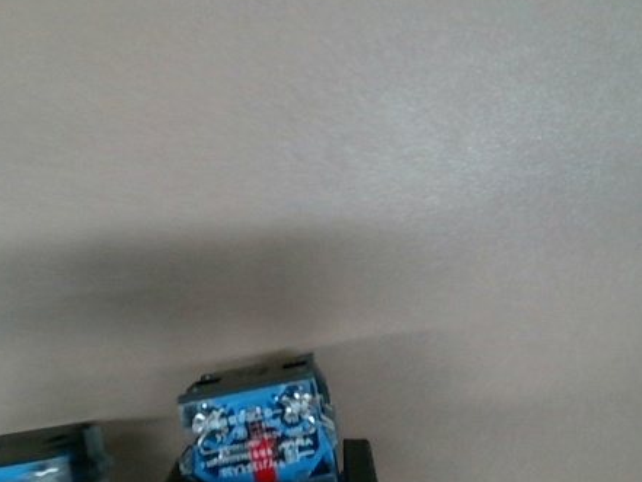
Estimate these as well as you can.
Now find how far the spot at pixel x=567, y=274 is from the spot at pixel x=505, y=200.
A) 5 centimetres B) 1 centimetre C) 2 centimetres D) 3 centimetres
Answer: D
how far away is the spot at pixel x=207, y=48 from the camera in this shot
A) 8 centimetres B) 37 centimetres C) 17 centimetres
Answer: C
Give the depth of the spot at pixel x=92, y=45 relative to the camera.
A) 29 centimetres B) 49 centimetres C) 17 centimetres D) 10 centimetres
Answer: C
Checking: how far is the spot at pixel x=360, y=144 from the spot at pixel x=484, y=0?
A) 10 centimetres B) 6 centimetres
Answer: B
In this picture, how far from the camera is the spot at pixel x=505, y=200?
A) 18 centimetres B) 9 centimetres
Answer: A
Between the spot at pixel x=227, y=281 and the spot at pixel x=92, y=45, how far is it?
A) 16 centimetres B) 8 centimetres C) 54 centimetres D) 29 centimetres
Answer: B
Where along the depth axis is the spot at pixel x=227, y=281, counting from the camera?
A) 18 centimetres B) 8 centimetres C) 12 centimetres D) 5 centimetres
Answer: A
